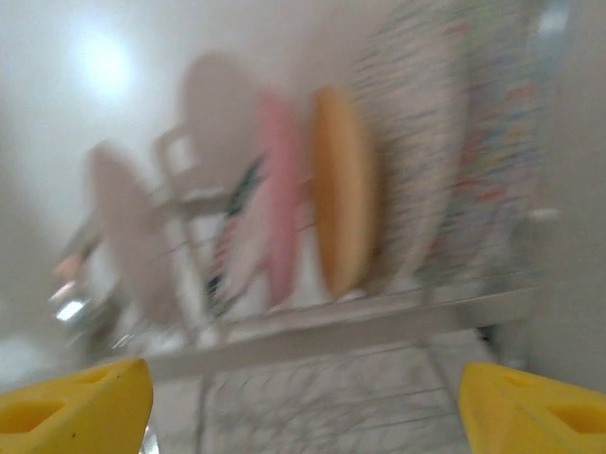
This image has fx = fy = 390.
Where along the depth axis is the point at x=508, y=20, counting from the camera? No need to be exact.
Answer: 0.28 meters
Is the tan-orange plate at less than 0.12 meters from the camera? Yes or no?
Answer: no
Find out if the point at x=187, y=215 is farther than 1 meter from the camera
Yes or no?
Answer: no
